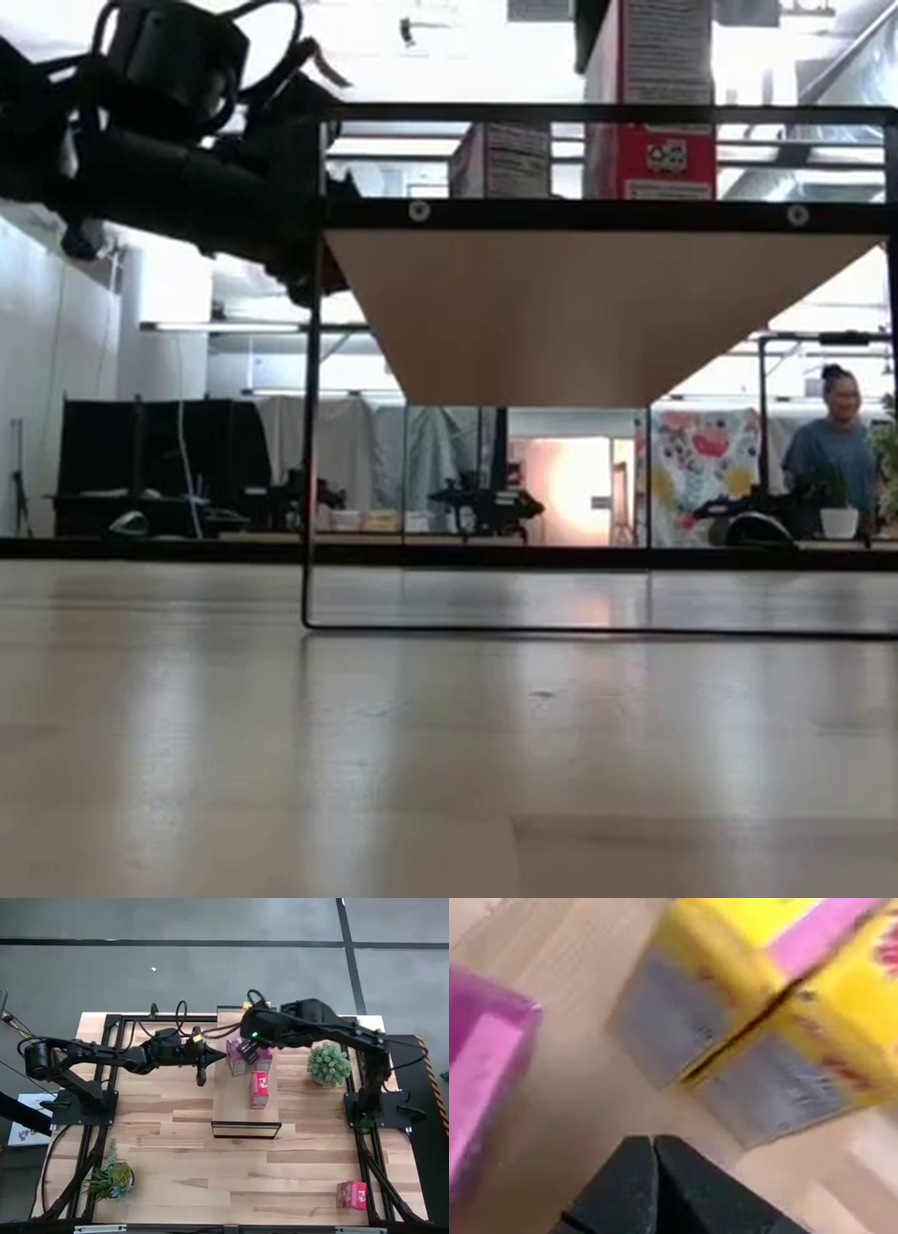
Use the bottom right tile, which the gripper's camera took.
- Depth reading at the surface at <790, 1005>? Reply in plain English.
- Its depth is about 0.187 m.
- Now determine: the surface at <732, 1134> or the surface at <780, 1067>, which is farther from the camera? Reply in plain English.
- Looks like the surface at <732, 1134>.
- Give me the depth of the surface at <572, 980>. Reply in plain English.
- 0.290 m, roughly.
- How far off is the surface at <739, 954> from whoever took this picture? Reply in plain English.
- Roughly 0.174 m.
- Find the distance between the surface at <703, 899> and the camera. Reply in plain English.
- The depth is 0.173 m.
